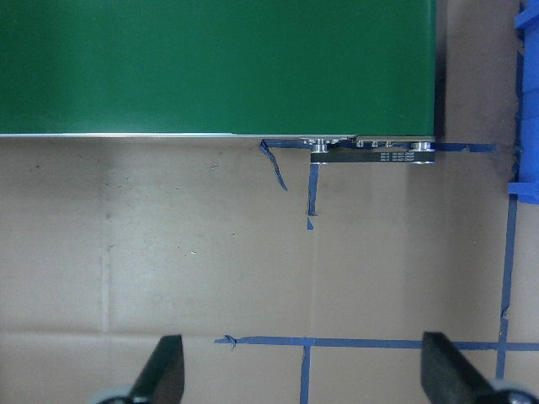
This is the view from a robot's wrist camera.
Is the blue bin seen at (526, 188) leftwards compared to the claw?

No.

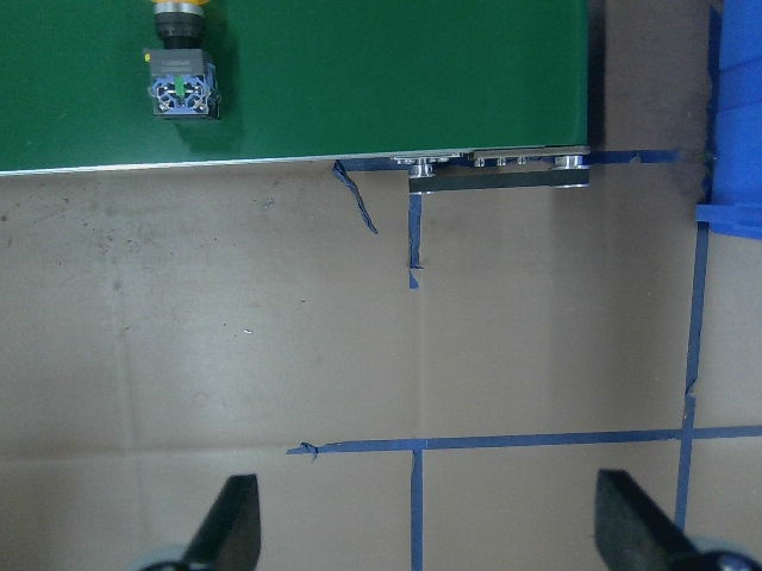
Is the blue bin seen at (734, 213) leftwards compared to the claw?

No.

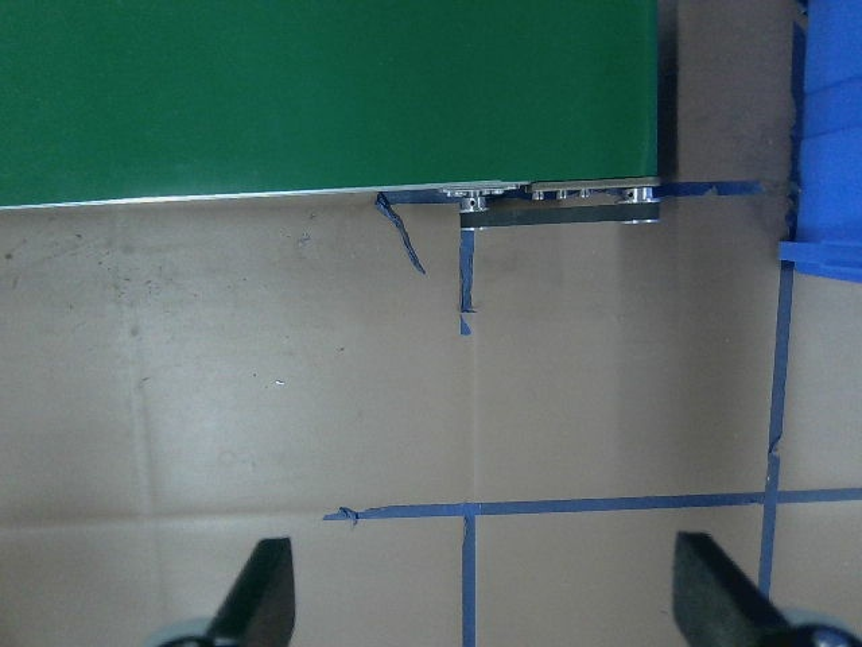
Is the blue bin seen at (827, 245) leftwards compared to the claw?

No.

